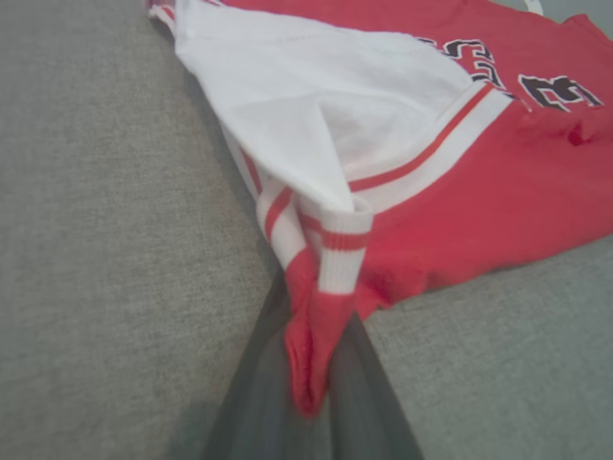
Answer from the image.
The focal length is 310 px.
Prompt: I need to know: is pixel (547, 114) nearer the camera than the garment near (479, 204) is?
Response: No

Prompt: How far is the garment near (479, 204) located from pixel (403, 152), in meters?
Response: About 0.039 m

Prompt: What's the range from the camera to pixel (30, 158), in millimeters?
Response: About 100 mm

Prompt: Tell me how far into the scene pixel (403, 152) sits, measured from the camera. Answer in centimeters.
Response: About 11.9 cm

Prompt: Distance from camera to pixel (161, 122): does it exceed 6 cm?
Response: Yes

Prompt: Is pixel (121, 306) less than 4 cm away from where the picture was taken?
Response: No

